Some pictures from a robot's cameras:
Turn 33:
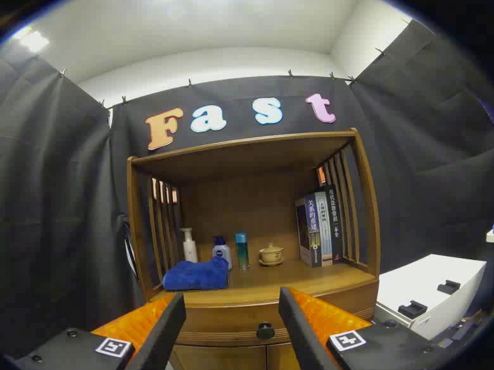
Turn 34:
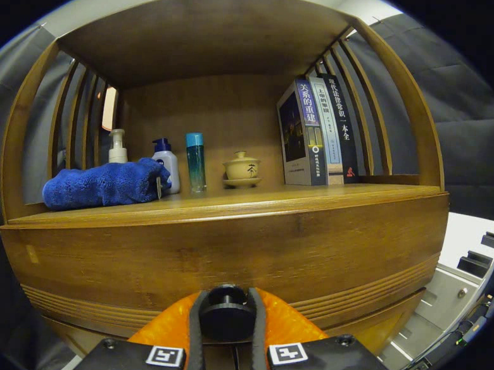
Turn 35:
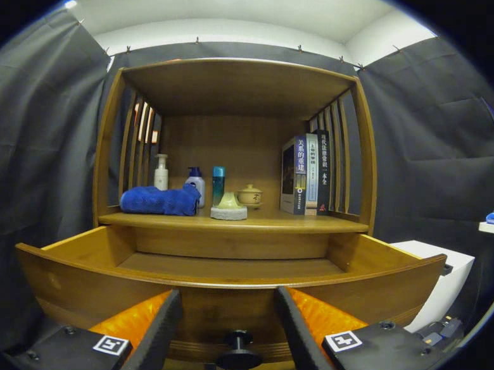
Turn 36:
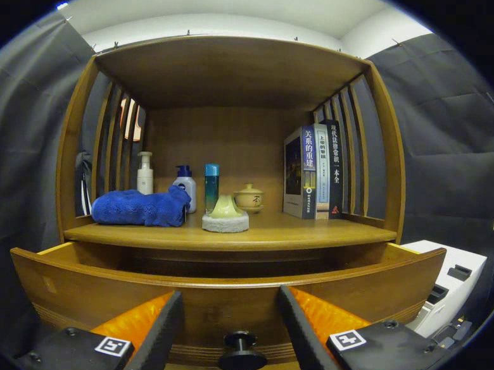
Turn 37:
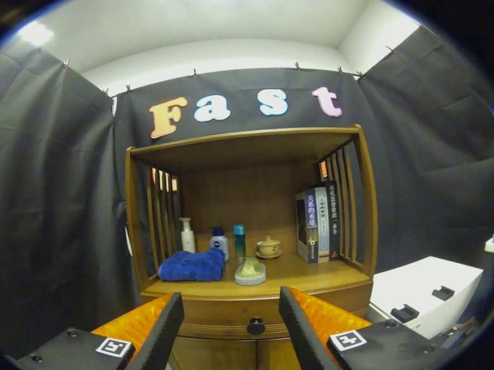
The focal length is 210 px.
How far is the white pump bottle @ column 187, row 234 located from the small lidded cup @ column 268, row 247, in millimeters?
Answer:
roughly 300 mm
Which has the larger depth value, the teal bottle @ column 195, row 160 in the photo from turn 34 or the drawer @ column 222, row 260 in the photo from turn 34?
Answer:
the teal bottle
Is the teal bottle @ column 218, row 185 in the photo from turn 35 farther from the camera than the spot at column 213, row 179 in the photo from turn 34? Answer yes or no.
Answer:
yes
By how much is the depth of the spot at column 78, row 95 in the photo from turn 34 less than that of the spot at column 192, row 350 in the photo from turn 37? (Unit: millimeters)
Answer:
48 mm
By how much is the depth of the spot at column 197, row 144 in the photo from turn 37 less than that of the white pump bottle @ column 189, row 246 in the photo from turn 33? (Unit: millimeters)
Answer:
208 mm
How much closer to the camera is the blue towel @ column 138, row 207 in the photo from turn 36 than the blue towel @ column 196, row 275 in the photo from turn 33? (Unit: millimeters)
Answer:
153 mm
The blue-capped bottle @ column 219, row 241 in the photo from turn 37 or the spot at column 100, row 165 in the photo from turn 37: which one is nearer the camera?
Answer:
the blue-capped bottle @ column 219, row 241 in the photo from turn 37
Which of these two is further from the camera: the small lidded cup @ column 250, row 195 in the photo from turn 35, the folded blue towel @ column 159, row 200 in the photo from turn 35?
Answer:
the small lidded cup
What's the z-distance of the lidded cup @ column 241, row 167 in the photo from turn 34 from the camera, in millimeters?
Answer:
roughly 453 mm
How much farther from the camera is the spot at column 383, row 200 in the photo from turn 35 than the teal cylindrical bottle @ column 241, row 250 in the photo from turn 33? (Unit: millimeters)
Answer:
569 mm
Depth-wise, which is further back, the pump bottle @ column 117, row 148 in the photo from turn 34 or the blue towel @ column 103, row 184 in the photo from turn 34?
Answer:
the pump bottle
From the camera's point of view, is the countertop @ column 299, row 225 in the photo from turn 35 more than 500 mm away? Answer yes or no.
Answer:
no
